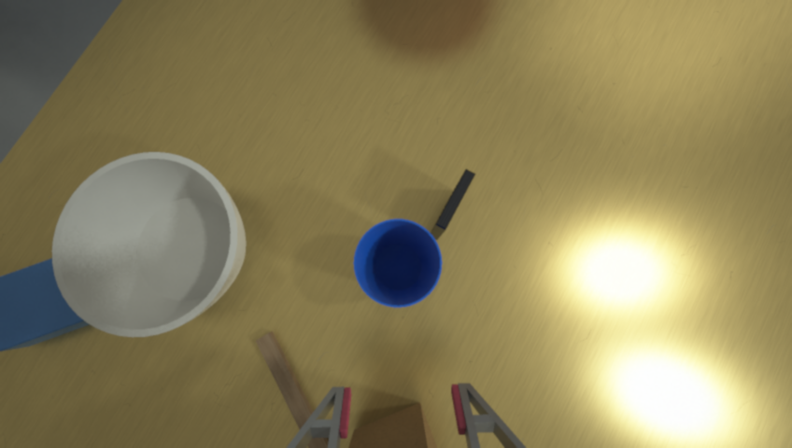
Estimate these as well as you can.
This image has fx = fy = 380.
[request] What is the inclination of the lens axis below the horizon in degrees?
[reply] 81 degrees
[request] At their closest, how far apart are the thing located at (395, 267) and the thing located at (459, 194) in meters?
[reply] 0.008 m
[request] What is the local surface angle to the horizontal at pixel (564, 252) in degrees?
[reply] 0 degrees
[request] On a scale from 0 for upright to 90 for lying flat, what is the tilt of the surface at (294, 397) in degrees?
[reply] 89 degrees
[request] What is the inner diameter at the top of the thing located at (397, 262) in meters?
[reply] 0.044 m
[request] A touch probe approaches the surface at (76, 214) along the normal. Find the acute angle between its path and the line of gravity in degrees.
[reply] 81 degrees
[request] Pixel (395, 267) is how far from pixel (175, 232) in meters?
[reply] 0.155 m
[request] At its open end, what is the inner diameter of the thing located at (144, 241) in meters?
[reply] 0.098 m
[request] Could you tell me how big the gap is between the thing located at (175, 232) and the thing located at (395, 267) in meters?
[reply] 0.070 m
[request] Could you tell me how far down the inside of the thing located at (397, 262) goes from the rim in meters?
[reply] 0.062 m
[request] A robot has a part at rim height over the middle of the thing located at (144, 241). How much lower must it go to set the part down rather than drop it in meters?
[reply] 0.045 m
